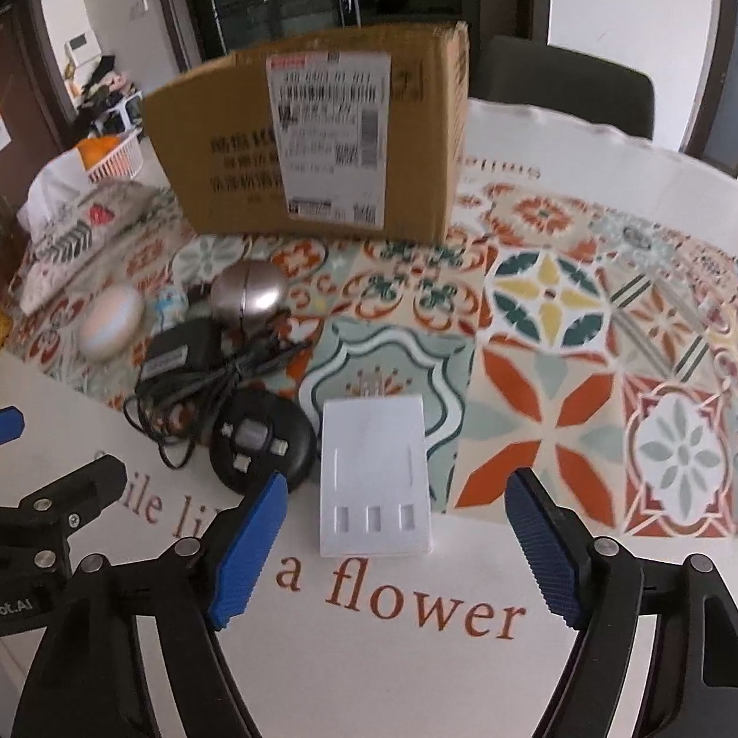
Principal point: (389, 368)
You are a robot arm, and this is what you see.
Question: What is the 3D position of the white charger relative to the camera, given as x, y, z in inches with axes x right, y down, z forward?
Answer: (-0.3, 1.7, 6.2)

